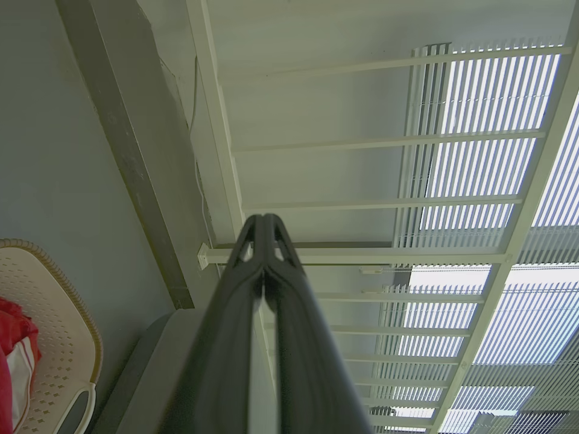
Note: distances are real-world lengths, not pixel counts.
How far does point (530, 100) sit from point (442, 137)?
237 millimetres

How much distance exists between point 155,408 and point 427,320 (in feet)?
3.487

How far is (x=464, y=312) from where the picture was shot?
1.202m

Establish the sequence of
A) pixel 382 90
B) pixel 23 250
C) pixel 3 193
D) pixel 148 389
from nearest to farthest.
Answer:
pixel 23 250, pixel 3 193, pixel 148 389, pixel 382 90

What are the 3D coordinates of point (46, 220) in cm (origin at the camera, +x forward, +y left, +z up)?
(48.7, 45.0, -0.7)

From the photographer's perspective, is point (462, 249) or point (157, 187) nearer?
point (157, 187)

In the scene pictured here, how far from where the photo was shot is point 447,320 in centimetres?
123.2

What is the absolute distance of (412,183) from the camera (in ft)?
3.221

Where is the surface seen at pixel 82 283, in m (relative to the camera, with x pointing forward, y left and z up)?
(0.570, 0.437, -0.143)

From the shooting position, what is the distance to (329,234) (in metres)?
1.176

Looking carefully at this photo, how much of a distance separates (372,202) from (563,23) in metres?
0.661

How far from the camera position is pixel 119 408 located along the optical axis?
0.560m

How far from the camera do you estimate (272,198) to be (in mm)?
1151

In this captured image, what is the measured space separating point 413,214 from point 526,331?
2.645 feet

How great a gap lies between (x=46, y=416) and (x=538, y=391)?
2.027 m

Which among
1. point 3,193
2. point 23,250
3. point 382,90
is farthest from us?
point 382,90

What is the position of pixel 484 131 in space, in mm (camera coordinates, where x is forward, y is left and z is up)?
(883, -550, 244)

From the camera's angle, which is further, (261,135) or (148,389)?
(261,135)

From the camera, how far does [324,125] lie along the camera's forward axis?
3.285 feet

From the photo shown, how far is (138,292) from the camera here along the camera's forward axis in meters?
0.770

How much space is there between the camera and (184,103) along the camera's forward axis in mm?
935

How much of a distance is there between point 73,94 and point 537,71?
44.92 inches
